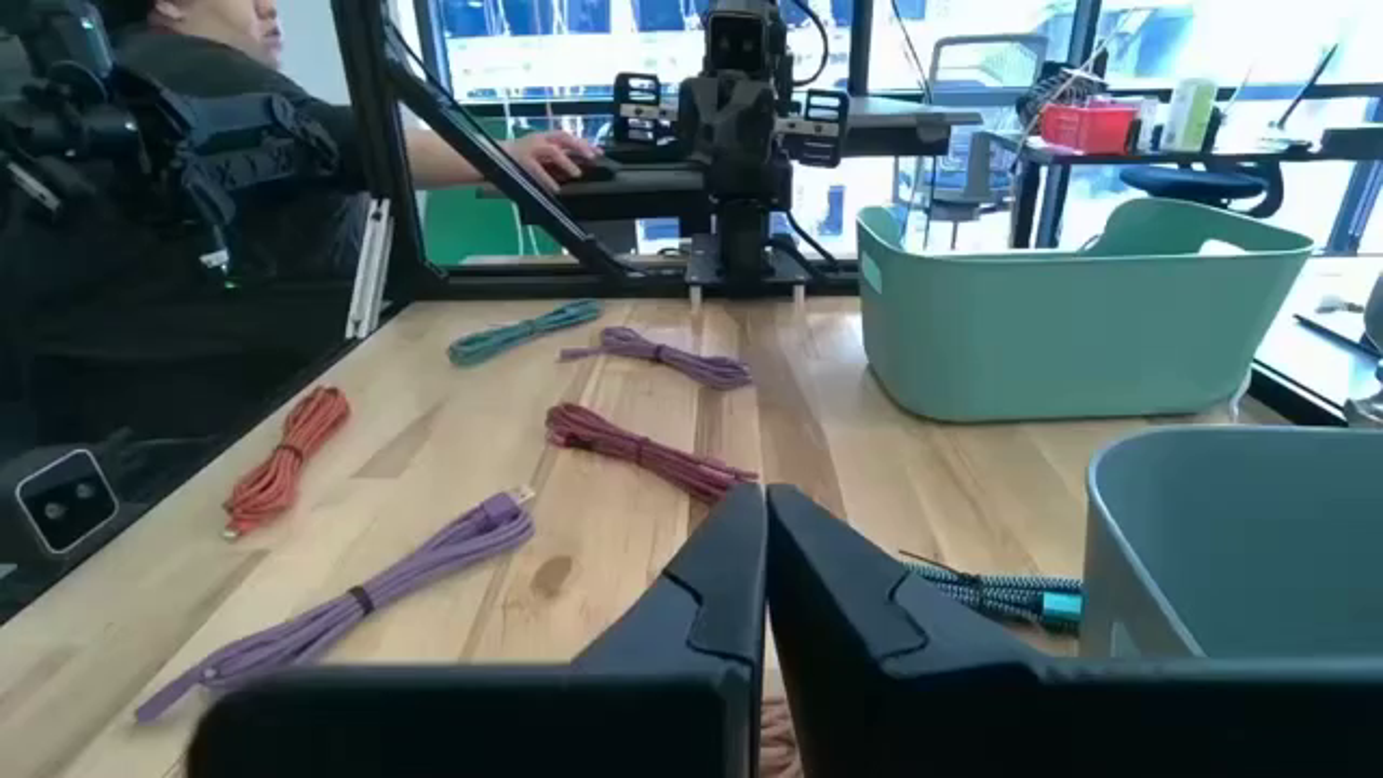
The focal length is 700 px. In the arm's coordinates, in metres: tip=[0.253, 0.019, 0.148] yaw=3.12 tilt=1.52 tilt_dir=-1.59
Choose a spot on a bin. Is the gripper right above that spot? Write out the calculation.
Bin: at (1111, 327)
Spot straight below the gripper: below the picture
Error right in the picture ≈ 0.241 m
Error up in the picture ≈ 0.322 m
Picture right, in the arm's axes = (cos(yaw), sin(yaw)) = (cos(3.12), sin(3.12)) = (-1.000, 0.022)
Picture up, in the arm's axes = (-sin(yaw), cos(yaw)) = (-0.022, -1.000)
Move = error right × picture right + error up × picture up = 0.241 × (-1.000, 0.022) + 0.322 × (-0.022, -1.000) = (-0.248, -0.317) m
Target = tip + move = (0.253, 0.019) + (-0.248, -0.317) = (0.005, -0.298) m
Length of the move = √((-0.248)² + (-0.317)²) = 0.402 m
Lined up (within 0.02 m)? 0.402 ≥ 0.02, so no
